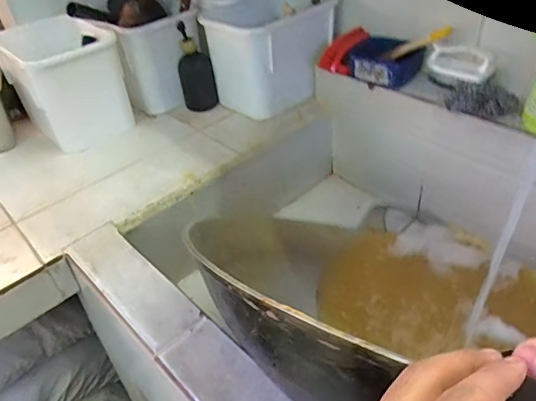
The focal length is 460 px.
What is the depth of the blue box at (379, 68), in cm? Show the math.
Edge pixels: (348, 52), (419, 70)
True size ≈ 14.6 cm
Size in pixels = √((419 − 348)² + (70 − 52)²) = 73 px
Distance = focal length × true size / size in pixels = 460 × 14.6 / 73 = 92.0 cm
